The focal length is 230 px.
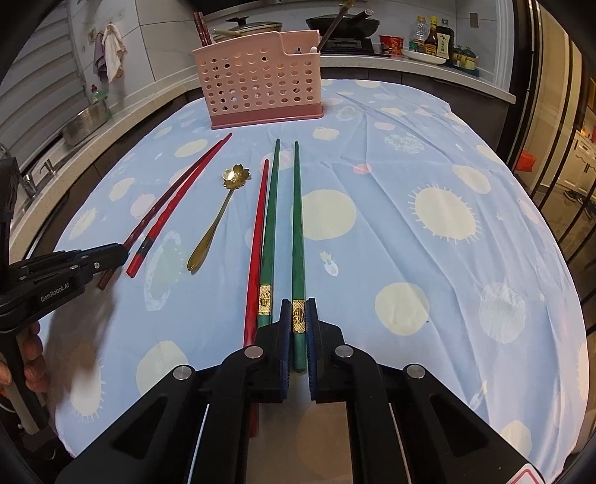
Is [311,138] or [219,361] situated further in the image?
[311,138]

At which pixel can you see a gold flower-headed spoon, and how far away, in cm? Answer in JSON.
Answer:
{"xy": [203, 248], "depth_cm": 16.4}

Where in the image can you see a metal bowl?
(87, 119)

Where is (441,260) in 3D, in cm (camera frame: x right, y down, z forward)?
(9.9, 0.7, 14.0)

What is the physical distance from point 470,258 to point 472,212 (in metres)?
0.057

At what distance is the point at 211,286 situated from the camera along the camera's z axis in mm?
145

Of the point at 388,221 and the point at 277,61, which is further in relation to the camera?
the point at 277,61

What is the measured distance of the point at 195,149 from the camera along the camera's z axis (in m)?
0.283

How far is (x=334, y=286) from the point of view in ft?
0.451

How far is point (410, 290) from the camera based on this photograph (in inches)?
5.10

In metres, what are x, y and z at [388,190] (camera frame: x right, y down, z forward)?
(0.078, -0.053, 0.188)

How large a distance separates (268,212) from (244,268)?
5.2cm

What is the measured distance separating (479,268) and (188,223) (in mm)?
238

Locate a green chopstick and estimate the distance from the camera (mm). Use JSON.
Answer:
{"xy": [298, 222], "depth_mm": 170}

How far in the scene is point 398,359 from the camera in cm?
10.6

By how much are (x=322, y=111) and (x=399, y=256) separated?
0.282 metres

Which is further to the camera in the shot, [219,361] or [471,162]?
[471,162]

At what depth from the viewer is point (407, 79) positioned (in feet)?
1.863

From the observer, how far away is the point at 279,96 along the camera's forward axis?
280 millimetres

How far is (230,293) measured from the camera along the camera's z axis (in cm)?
14.1
